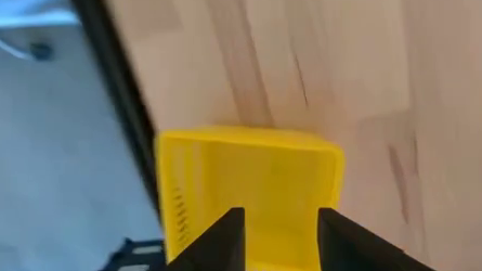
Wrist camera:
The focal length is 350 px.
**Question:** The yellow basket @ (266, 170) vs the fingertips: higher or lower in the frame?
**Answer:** Higher

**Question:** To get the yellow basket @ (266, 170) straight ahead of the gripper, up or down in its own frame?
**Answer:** Down

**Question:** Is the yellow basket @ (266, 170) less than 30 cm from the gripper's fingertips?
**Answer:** Yes

